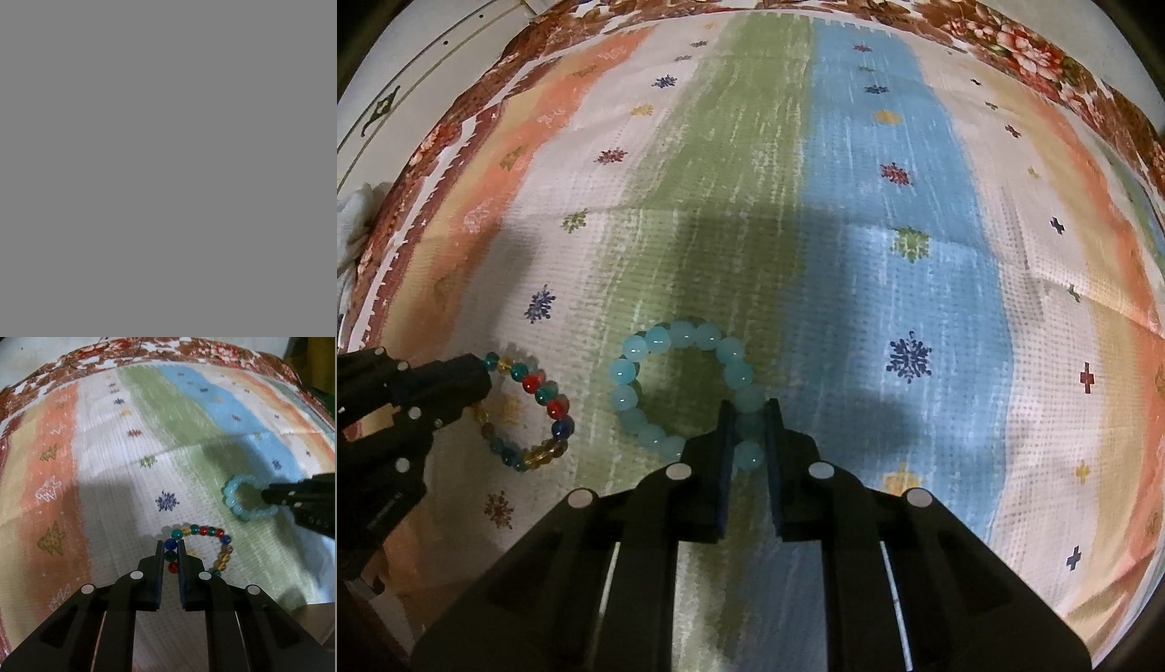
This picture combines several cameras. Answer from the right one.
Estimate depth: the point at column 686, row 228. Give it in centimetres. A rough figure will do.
15 centimetres
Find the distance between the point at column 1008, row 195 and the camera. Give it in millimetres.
152 millimetres
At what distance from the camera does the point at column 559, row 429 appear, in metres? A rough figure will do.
0.12 metres
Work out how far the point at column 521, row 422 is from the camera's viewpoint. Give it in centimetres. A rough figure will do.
13 centimetres
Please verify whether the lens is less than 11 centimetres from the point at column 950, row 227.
no
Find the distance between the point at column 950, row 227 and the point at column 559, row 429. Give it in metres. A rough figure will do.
0.23 metres
